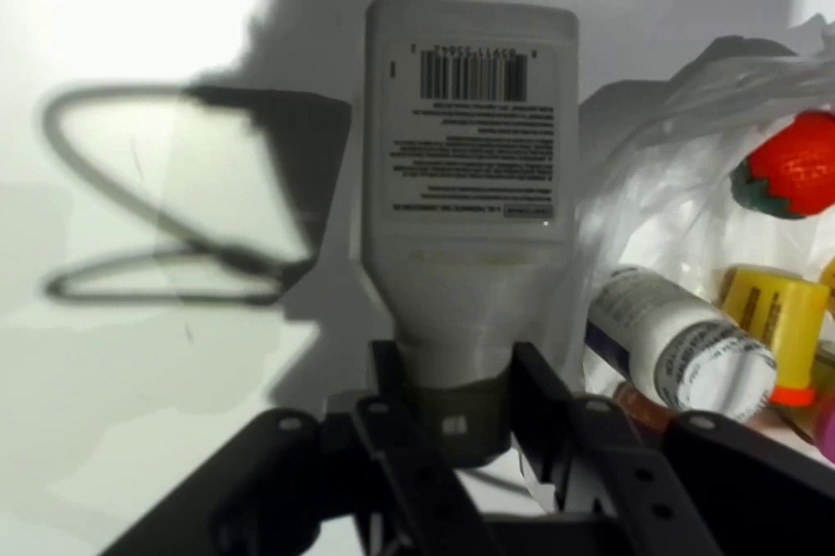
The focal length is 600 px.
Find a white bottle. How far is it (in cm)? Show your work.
Position in the image: (664, 337)
Edges: (649, 397), (709, 304)
Size in pixels = √((709 − 649)² + (397 − 304)²) = 111 px
Physical size ≈ 4.5 cm
Distance from the camera = focal length × physical size ÷ size in pixels = 600 × 4.5 ÷ 111 = 24.3 cm
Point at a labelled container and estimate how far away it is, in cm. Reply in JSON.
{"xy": [773, 302], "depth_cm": 28.1}
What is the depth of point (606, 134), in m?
0.28
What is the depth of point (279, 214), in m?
0.27
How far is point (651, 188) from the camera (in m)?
0.25
